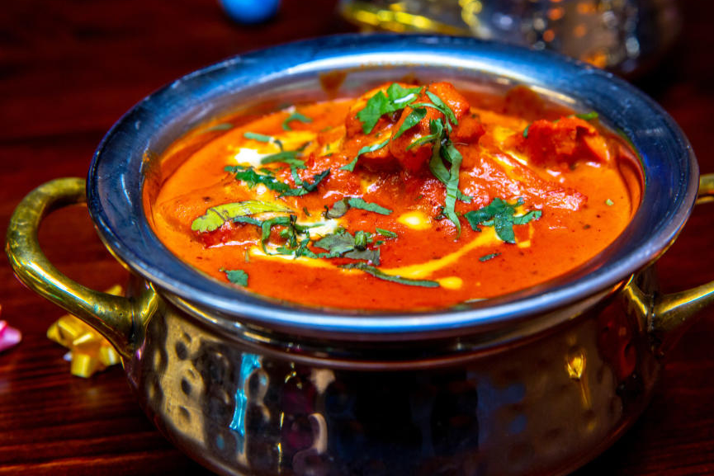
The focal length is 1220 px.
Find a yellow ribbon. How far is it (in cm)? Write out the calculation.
Pixel: (84, 343)
Edges: (70, 314), (97, 370)
Size in pixels = √((97 − 70)² + (370 − 314)²) = 62 px
True size ≈ 1.6 cm
Distance = focal length × true size / size in pixels = 1220 × 1.6 / 62 = 31.5 cm
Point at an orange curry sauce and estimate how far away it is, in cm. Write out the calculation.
Pixel: (394, 198)
Edges: (149, 208), (638, 188)
Size in pixels = √((638 − 149)² + (208 − 188)²) = 489 px
True size ≈ 11.6 cm
Distance = focal length × true size / size in pixels = 1220 × 11.6 / 489 = 28.9 cm
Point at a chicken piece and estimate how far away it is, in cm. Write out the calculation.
Pixel: (424, 129)
Edges: (394, 157), (466, 100)
Size in pixels = √((466 − 394)² + (157 − 100)²) = 92 px
True size ≈ 2.2 cm
Distance = focal length × true size / size in pixels = 1220 × 2.2 / 92 = 29.2 cm
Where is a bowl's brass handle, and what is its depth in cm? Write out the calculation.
Pixel: (52, 278)
Edges: (22, 200), (123, 355)
Size in pixels = √((123 − 22)² + (355 − 200)²) = 185 px
True size ≈ 4.1 cm
Distance = focal length × true size / size in pixels = 1220 × 4.1 / 185 = 27.0 cm
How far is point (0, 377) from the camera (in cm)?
30.8
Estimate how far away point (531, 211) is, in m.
0.29
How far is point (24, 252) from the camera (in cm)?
27.0
